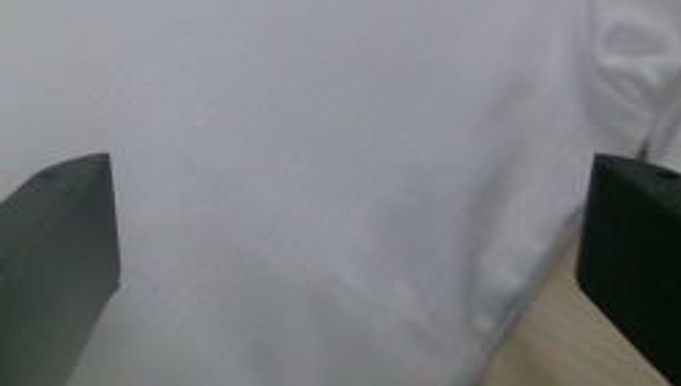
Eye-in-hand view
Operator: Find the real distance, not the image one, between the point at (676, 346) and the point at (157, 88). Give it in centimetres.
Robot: approx. 13.0 centimetres
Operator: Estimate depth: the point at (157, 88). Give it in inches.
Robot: approx. 6.2 inches
